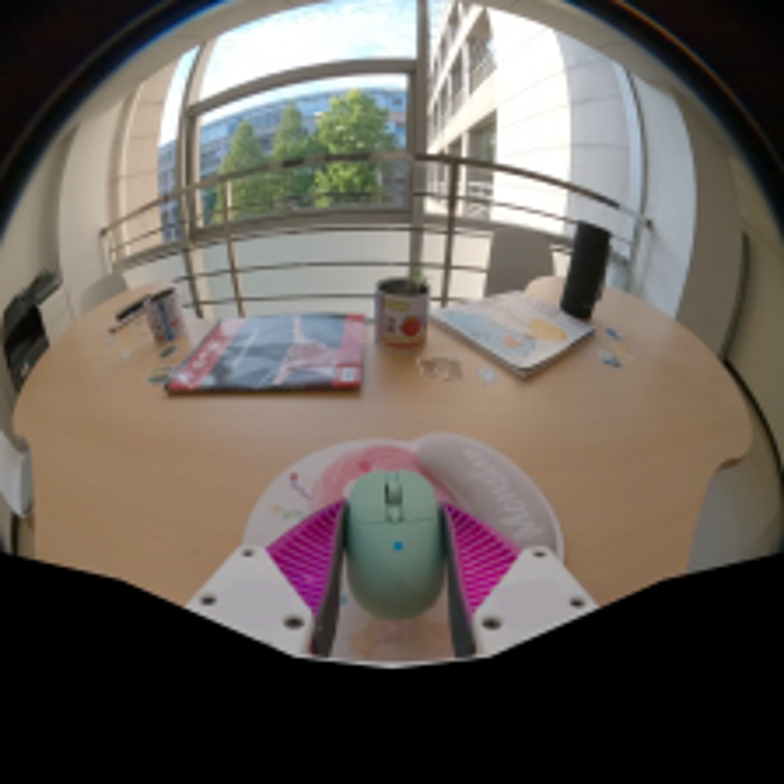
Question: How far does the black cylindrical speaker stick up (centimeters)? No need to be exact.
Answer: Roughly 19 centimetres

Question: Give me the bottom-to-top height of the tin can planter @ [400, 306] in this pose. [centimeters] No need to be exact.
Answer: Roughly 8 centimetres

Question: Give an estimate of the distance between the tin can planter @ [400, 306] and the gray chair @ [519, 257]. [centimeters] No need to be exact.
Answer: Roughly 109 centimetres

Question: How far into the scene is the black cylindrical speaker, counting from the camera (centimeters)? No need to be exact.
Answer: Roughly 51 centimetres

